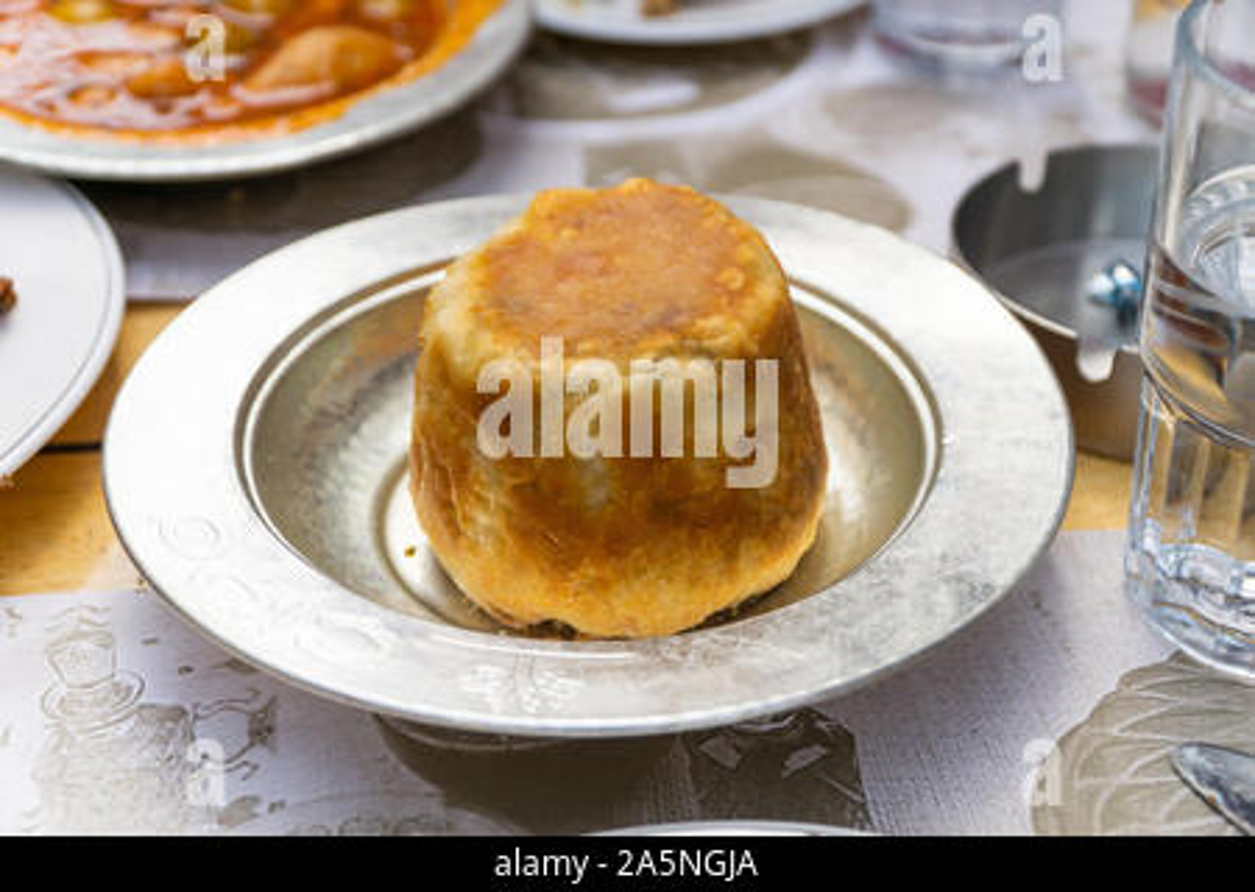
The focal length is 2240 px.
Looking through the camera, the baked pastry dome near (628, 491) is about 48.2 cm away.
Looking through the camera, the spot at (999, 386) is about 52.3 cm away.
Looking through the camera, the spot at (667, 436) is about 48.0 cm away.
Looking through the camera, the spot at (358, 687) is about 44.9 cm away.
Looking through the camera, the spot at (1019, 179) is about 64.5 cm away.
